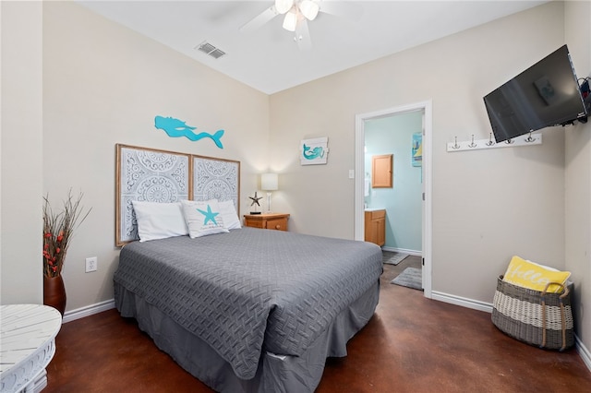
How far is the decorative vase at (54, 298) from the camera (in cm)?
177.9
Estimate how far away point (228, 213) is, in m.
2.848
